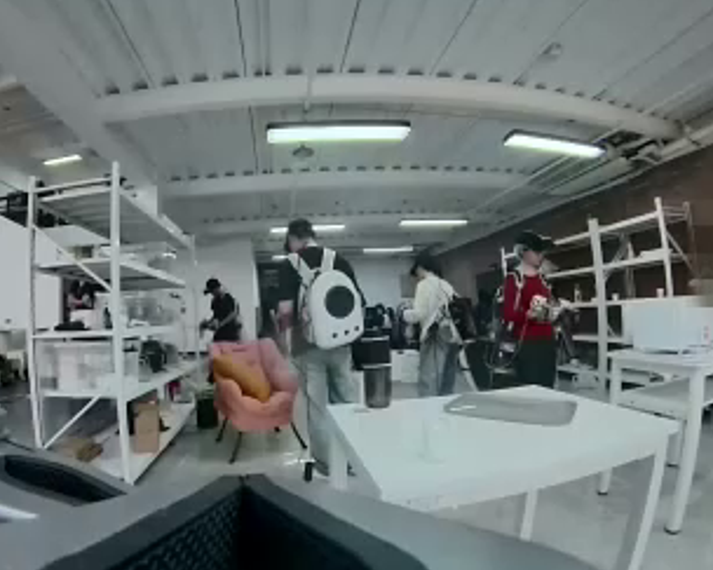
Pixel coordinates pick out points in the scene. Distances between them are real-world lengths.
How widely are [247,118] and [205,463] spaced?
10.118ft

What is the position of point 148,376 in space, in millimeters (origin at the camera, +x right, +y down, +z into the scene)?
(-1489, 682, 2225)

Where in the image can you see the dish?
[507,409]

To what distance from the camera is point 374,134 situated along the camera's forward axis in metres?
3.017

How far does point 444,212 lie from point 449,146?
219.0cm

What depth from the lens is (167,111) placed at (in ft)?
7.888

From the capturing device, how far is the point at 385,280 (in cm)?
702.9

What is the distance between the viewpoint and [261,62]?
93.14 inches

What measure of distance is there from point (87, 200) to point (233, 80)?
1.487 metres

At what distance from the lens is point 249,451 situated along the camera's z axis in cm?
259.8

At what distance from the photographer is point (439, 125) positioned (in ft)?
12.267

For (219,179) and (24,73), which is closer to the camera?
(24,73)

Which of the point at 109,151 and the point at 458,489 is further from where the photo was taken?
the point at 109,151

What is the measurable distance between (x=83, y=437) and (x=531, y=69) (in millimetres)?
4592

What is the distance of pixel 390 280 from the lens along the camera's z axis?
277.80 inches

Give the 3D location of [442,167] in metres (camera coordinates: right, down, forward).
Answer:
(1.217, -1.600, 4.956)

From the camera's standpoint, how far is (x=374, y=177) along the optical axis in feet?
15.790

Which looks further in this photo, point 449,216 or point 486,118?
point 449,216
